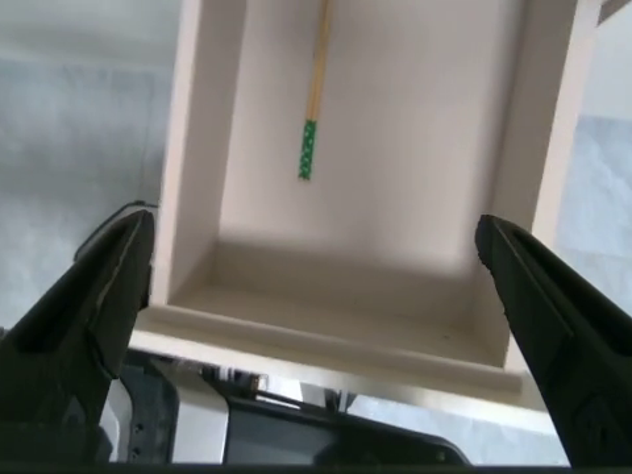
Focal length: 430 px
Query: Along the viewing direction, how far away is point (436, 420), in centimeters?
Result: Around 94.0 cm.
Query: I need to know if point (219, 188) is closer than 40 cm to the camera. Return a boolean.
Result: false
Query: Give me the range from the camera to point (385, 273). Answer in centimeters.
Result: I'd say 52.1 cm.
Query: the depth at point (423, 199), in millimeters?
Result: Estimated at 504 mm.
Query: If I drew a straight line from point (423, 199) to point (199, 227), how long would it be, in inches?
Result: I'd say 10.0 in.
